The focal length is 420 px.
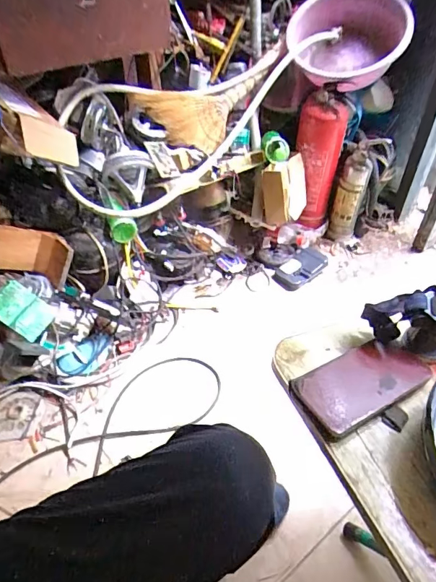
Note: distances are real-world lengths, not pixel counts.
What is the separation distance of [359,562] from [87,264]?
3.049 feet

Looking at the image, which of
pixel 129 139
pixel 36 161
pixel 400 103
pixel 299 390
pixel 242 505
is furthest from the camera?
pixel 400 103

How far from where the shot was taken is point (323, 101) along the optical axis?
123.1 cm

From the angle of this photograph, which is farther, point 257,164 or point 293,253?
point 293,253

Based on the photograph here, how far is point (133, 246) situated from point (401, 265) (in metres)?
0.91

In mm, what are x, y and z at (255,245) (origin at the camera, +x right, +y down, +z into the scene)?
(123, -145, 1386)

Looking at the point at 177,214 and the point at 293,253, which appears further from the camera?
the point at 293,253

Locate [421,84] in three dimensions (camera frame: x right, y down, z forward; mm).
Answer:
(635, -641, 1313)

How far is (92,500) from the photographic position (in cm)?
37.5

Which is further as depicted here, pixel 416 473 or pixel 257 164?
pixel 257 164

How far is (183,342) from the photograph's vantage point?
3.831ft

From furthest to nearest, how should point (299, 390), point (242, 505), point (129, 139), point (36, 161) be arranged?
point (129, 139), point (36, 161), point (299, 390), point (242, 505)

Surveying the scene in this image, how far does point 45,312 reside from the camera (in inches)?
40.71

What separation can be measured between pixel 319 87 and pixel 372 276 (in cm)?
60.3

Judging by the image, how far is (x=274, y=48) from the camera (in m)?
1.30

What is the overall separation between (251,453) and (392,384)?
196mm

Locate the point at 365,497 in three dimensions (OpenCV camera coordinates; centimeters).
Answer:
(14.1, 19.7, 38.4)

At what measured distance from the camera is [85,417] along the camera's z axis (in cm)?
97.4

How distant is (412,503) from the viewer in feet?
1.25

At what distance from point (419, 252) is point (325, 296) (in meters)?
0.43

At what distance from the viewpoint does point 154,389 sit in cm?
103.7

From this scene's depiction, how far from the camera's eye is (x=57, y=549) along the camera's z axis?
36.5 centimetres

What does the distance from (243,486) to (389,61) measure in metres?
1.29
